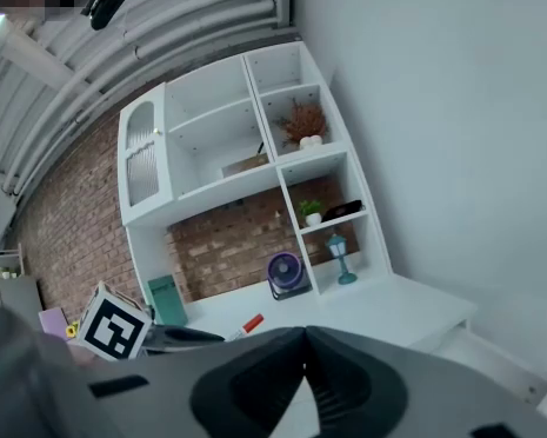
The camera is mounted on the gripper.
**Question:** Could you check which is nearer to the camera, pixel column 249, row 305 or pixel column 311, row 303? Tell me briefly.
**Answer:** Pixel column 311, row 303 is nearer the lens.

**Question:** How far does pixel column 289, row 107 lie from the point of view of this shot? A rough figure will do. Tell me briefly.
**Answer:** It's about 75cm away.

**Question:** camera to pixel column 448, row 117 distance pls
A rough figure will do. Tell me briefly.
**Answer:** Pixel column 448, row 117 sits about 28cm away.

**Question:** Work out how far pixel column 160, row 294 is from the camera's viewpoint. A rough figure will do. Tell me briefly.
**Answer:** Close to 70cm.

